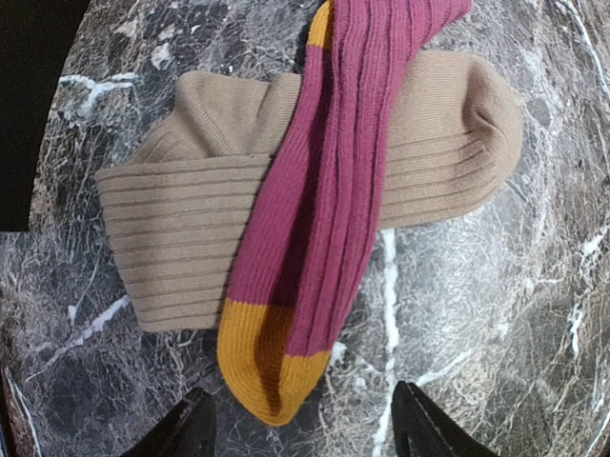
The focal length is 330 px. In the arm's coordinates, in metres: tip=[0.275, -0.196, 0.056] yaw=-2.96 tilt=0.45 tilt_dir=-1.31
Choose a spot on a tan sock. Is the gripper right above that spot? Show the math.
Tan sock: pixel (180, 229)
Where the gripper would land: (306, 387)
Gap right in the picture ~ -0.050 m
Gap up in the picture ~ 0.056 m
Picture right, in the arm's axes = (cos(yaw), sin(yaw)) = (cos(-2.96), sin(-2.96)) = (-0.984, -0.181)
Picture up, in the arm's axes = (-sin(yaw), cos(yaw)) = (0.181, -0.984)
Move = gap right * picture right + gap up * picture up = -0.050 * (-0.984, -0.181) + 0.056 * (0.181, -0.984) = (0.059, -0.046) m
Target = tip + move = (0.275, -0.196) + (0.059, -0.046) = (0.334, -0.242) m
Distance to move = sqrt(0.059**2 + (-0.046)**2) = 0.075 m
Lined up (within 0.02 m)? 0.075 >= 0.02, so no
